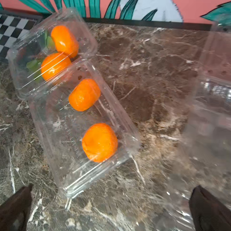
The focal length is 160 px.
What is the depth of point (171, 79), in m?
0.290
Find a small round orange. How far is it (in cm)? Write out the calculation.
Pixel: (99, 141)
Opposite edges: (89, 127), (109, 157)
Size in the image = √((109 - 89)² + (157 - 127)²) = 36 px
Physical size ≈ 5.3 cm
Depth = focal length × physical size / size in the image = 160 × 5.3 / 36 = 23.6 cm
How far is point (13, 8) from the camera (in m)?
0.503
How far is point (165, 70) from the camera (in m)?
0.299
